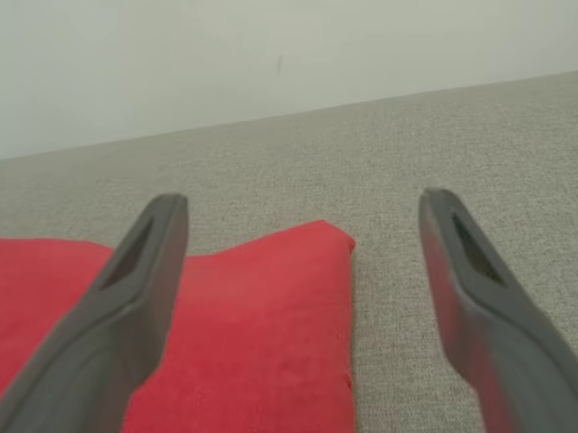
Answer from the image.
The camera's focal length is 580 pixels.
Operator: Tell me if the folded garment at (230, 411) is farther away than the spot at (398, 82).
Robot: no
